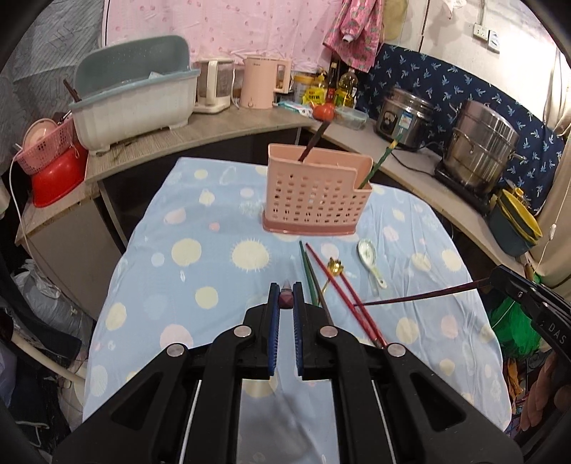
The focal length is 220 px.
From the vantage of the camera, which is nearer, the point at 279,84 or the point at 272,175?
the point at 272,175

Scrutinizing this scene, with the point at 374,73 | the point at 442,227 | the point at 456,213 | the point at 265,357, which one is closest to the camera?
the point at 265,357

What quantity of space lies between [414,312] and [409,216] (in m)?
0.270

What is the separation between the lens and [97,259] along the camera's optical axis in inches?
20.70

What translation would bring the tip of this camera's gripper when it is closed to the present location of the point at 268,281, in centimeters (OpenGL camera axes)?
(-2.6, -4.1, -19.9)

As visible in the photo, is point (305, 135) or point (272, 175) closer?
point (272, 175)

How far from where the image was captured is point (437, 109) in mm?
808

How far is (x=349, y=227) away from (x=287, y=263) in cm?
14.7

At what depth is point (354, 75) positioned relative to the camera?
2.881 ft

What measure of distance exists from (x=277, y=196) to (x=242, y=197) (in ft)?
0.425

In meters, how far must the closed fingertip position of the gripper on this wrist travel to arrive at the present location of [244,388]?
0.176

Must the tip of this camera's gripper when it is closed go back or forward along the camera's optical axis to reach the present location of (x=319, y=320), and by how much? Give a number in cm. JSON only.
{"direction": "back", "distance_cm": 4.6}

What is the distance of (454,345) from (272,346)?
0.392 metres

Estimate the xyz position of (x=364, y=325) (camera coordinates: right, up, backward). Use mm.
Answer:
(116, -138, -288)

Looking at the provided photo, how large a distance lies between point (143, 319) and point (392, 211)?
0.555 m

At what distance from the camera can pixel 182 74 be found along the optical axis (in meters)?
0.437

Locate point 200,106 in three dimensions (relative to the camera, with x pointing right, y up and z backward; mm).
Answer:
(-320, 468, -682)

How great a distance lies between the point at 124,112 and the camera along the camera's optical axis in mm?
401

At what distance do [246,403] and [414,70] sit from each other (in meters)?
1.408

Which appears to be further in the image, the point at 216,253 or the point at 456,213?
the point at 456,213

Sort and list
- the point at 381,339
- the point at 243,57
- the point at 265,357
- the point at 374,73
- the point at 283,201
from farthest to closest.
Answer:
the point at 374,73, the point at 243,57, the point at 283,201, the point at 381,339, the point at 265,357

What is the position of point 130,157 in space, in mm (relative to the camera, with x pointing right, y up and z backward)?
(-385, 183, -423)

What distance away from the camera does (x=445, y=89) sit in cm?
70.5

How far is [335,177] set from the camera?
328mm

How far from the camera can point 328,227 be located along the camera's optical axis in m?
0.407

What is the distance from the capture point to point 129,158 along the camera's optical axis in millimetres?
422

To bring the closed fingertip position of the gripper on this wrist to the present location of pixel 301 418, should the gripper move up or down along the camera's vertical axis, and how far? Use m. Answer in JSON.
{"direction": "down", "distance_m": 0.184}
